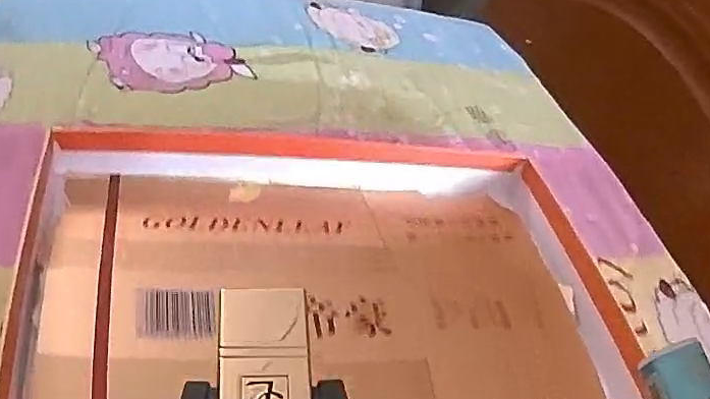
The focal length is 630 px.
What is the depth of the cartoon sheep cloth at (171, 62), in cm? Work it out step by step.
Real size ≈ 11.7 cm
Edge pixels: (102, 61), (247, 64)
Apparent size = √((247 - 102)² + (64 - 61)²) = 145 px
Distance = focal length · real size / apparent size = 630 · 11.7 / 145 = 50.8 cm
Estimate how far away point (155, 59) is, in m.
0.480
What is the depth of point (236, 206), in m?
0.353
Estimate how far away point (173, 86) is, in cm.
45.3
